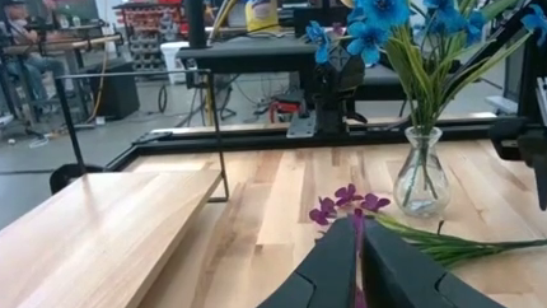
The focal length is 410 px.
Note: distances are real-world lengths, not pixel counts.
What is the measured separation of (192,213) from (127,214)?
3.33 inches

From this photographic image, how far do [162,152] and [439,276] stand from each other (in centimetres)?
91.7

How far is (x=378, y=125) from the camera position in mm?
862

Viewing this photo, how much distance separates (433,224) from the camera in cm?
51.9

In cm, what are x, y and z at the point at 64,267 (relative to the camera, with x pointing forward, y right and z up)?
(43.2, -20.8, -11.4)

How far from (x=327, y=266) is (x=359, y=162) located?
0.676 metres

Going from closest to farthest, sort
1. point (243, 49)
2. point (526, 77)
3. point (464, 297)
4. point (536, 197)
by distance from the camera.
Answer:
point (464, 297) < point (536, 197) < point (526, 77) < point (243, 49)

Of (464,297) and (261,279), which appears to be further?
(261,279)

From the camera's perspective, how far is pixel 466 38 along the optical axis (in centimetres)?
37.6

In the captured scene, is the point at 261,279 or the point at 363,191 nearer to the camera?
the point at 261,279

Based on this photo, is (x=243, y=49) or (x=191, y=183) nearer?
(x=191, y=183)

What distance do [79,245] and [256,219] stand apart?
8.66 inches

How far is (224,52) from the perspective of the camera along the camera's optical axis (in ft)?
3.731

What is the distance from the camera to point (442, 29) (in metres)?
0.384

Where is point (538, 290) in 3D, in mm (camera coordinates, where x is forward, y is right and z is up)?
(377, 264, -136)

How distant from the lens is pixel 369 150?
2.574 ft

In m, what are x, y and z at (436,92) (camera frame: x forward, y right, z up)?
(0.451, 0.185, 0.070)

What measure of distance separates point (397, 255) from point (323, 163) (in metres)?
0.673

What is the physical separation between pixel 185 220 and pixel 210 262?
0.060 m

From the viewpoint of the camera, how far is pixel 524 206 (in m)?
0.528

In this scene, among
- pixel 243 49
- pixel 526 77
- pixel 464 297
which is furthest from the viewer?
pixel 243 49

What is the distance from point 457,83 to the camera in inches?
17.45

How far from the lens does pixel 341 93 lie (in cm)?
77.8
